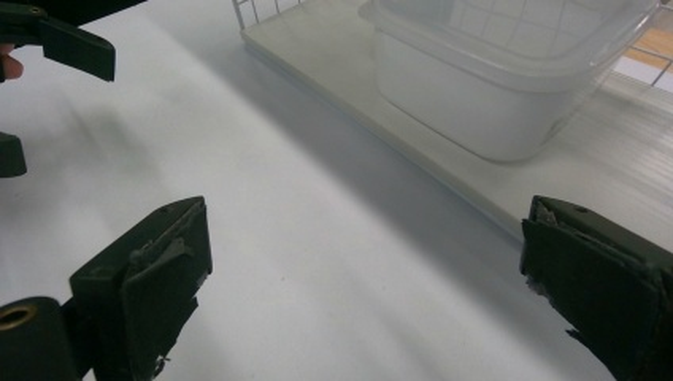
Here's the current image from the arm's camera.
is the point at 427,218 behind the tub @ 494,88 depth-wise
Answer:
yes
